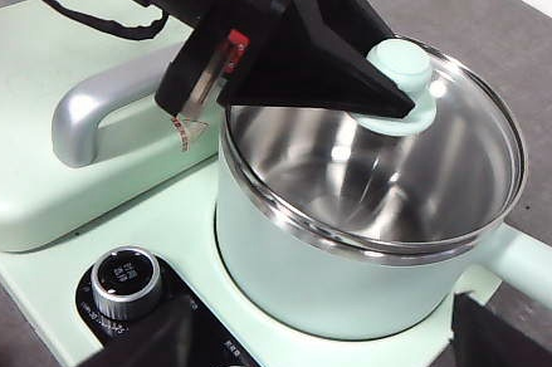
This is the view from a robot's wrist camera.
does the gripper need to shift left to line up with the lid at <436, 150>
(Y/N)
N
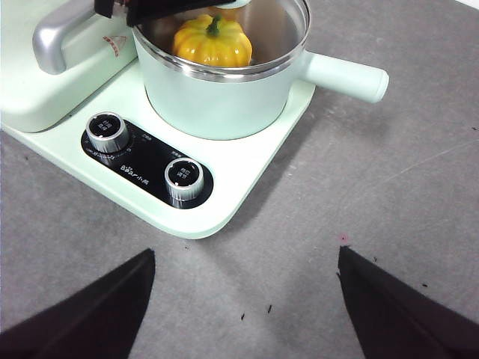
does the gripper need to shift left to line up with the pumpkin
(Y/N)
Y
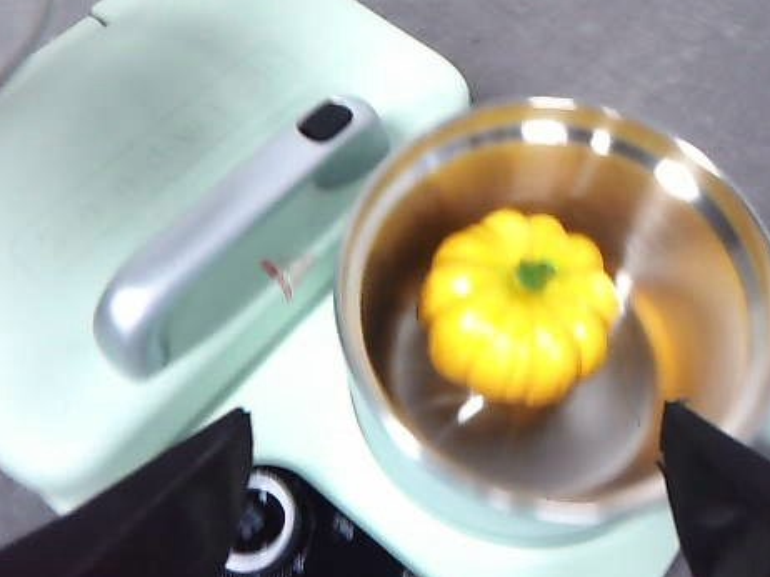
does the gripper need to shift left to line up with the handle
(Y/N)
Y
